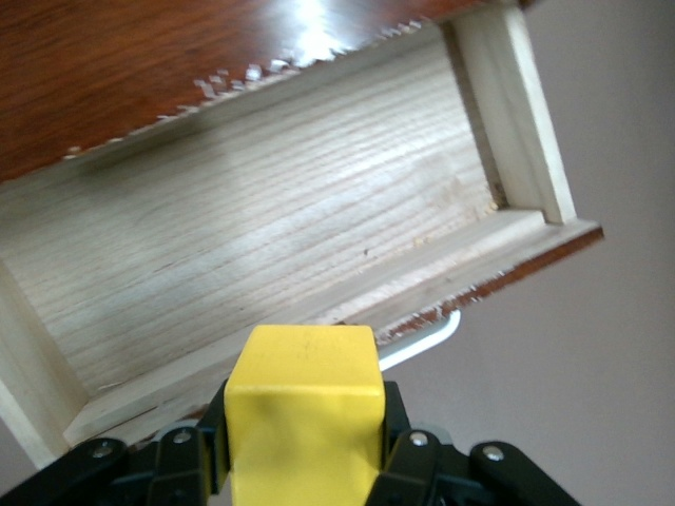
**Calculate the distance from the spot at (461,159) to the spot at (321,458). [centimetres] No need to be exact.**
roughly 21 centimetres

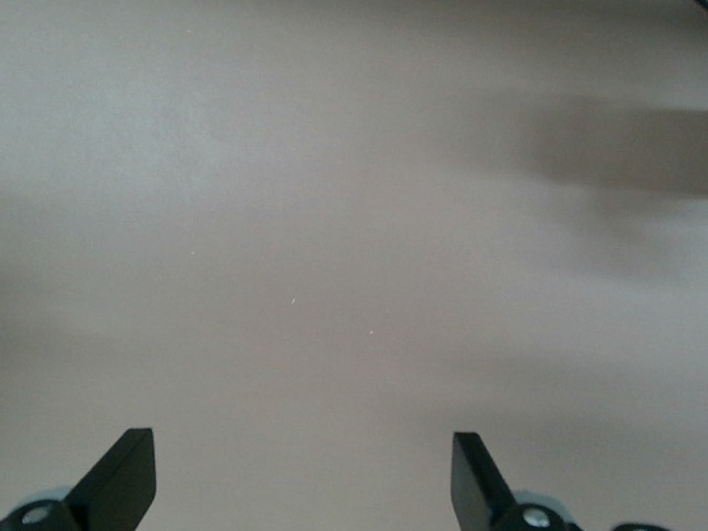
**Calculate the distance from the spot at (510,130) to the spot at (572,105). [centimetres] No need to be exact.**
roughly 7 centimetres

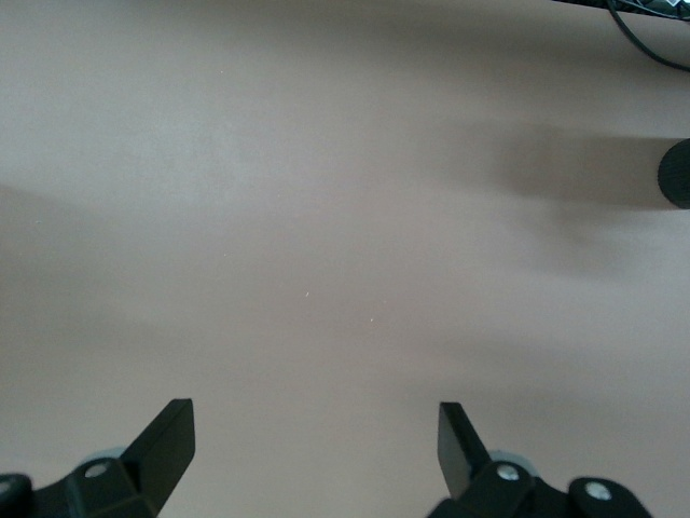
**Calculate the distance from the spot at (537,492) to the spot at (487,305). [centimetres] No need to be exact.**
roughly 51 centimetres

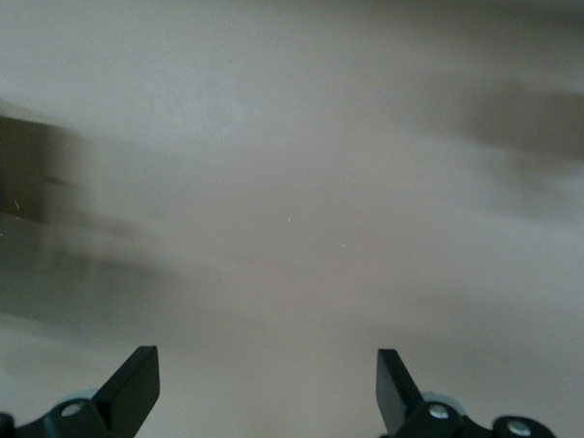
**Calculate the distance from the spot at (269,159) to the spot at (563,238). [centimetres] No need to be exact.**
roughly 48 centimetres

